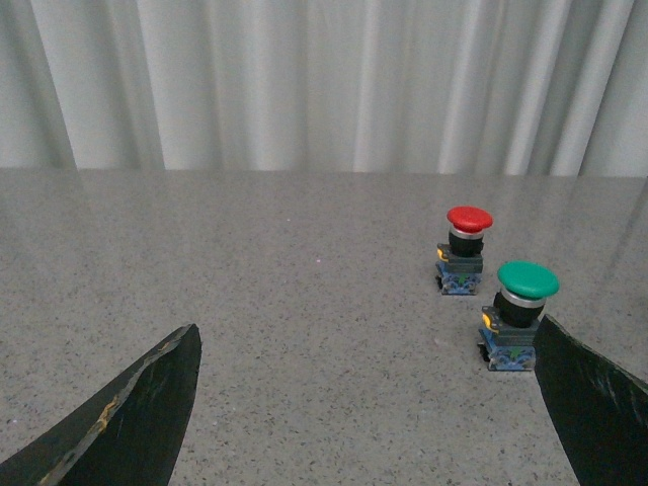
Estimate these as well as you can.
Question: does the surface at (313, 193) sit further than 0.4 m away from the lens
Answer: Yes.

Question: Nearer to camera: the surface at (204, 116), or the surface at (296, 249)?
Answer: The surface at (296, 249).

Question: Looking at this photo, what's the depth of the surface at (123, 148)?
Answer: 0.680 m.

